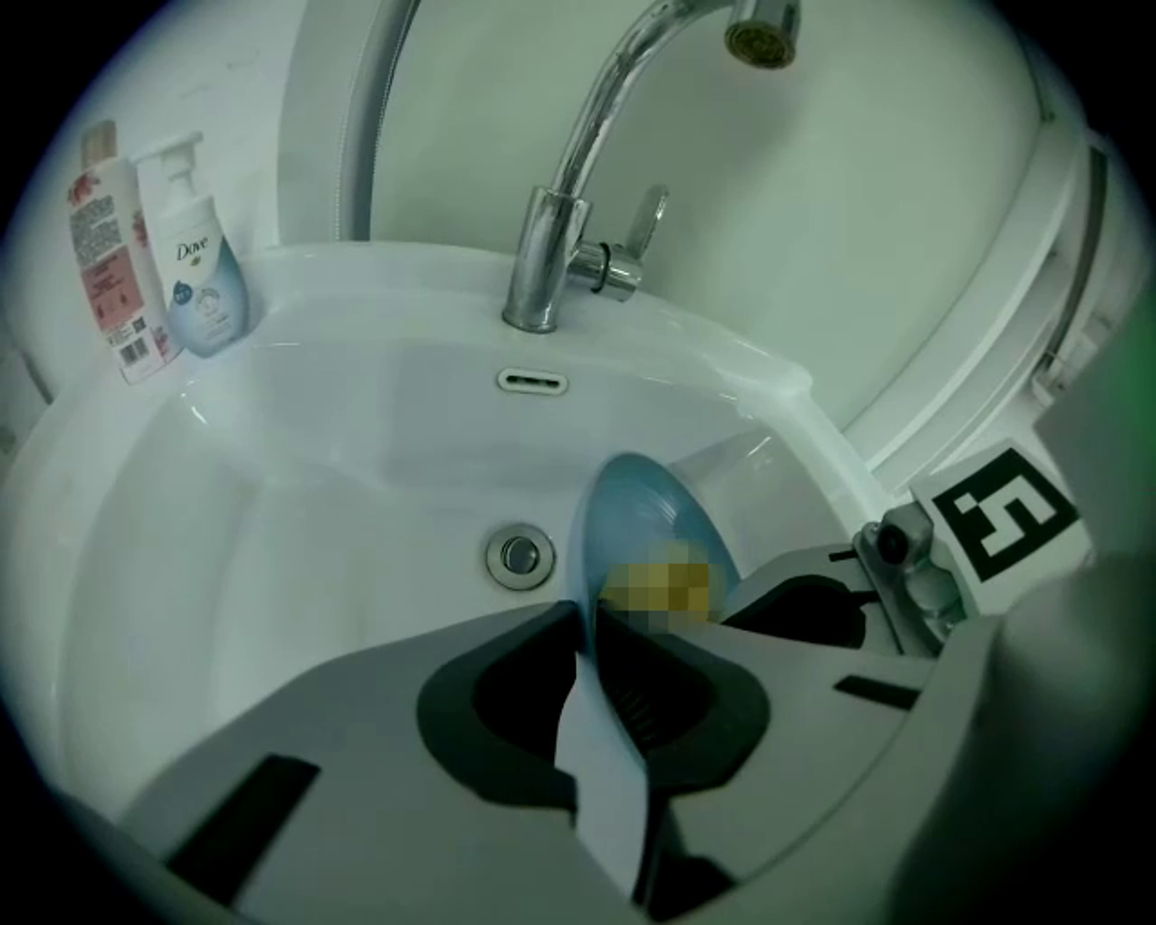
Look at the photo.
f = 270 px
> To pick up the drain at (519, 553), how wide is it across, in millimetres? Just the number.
61
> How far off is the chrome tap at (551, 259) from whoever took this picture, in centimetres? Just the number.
16.8
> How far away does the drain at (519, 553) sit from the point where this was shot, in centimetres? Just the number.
23.8
